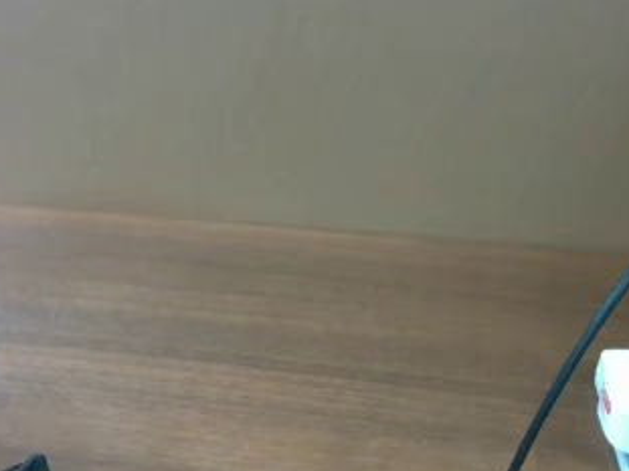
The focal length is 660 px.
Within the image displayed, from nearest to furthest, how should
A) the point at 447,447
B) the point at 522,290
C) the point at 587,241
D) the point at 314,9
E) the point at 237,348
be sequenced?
the point at 447,447, the point at 237,348, the point at 522,290, the point at 314,9, the point at 587,241

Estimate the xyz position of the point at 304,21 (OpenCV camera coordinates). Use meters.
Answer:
(-0.007, -0.183, 0.571)

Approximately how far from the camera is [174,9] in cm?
58.7

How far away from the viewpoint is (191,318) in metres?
0.49

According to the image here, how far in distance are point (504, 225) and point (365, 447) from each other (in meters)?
0.32

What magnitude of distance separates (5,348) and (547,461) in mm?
356

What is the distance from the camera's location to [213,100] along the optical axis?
61.4 cm

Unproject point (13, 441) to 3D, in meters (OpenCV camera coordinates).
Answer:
(-0.165, 0.114, 0.372)

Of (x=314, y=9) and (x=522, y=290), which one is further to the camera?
(x=314, y=9)

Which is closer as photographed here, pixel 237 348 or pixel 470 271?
pixel 237 348

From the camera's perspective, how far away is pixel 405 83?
1.894 feet

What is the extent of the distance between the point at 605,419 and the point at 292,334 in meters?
0.22

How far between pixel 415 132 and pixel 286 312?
0.21 meters

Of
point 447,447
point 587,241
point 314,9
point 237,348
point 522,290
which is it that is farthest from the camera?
point 587,241

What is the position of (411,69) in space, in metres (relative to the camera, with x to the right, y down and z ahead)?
(0.086, -0.144, 0.571)

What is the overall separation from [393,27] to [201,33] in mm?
168

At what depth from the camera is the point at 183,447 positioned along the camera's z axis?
36.6 centimetres

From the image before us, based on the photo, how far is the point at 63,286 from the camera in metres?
0.54

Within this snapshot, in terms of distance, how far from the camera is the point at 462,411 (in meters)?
0.39

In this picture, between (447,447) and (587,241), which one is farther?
(587,241)

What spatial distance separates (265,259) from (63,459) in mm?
261

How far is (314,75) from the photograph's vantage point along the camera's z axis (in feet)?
1.93

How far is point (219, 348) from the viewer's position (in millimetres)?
454
